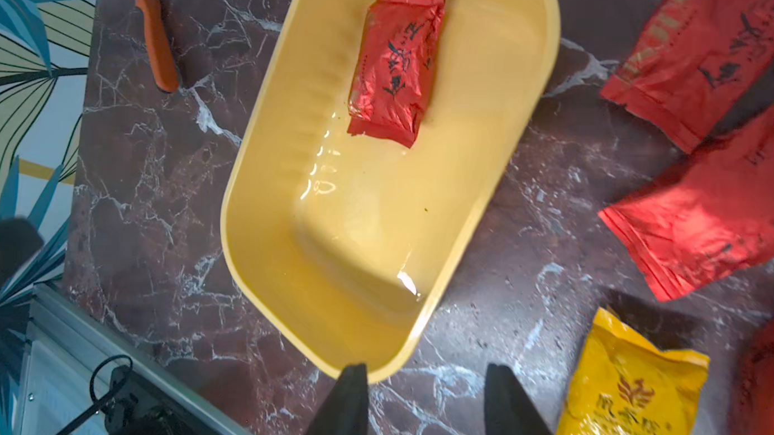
Q1. In a straight line, how far is the yellow sachet located at <636, 385> from the fingertips?
(A) 0.026 m (B) 0.154 m (C) 0.085 m (D) 0.047 m
A1. B

Q2. From the tips of the fingers, how far forward along the approach axis is the red sachet located at <725, 22>?
(A) 0.537 m (B) 0.060 m (C) 0.258 m (D) 0.124 m
A2. D

Q3. Before grasping the red sachet located at <725, 22>, does the gripper need to go left?
(A) Yes (B) No
A3. B

Q4. How far is the red tea bag located at <394, 71> in front of your fingers, counting only the gripper's forward direction?
(A) 0.181 m (B) 0.125 m (C) 0.263 m
A4. A

